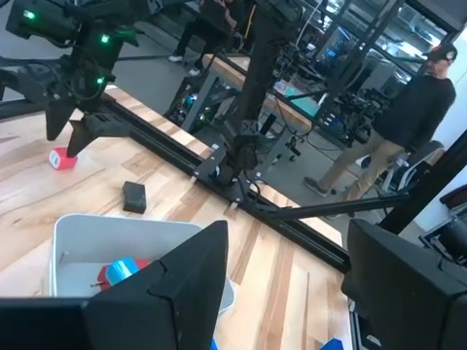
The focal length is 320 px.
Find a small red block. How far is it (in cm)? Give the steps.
Position in the image: (61, 163)
Endpoints: (49, 158), (76, 158)
Span in pixels = 76 - 49 = 27 px
Actual span ≈ 4.2 cm
Distance from the camera = focal length · actual span / span in pixels = 320 · 4.2 / 27 = 49.8 cm
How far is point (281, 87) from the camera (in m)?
2.170
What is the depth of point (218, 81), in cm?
203.8
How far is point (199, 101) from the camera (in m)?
2.080
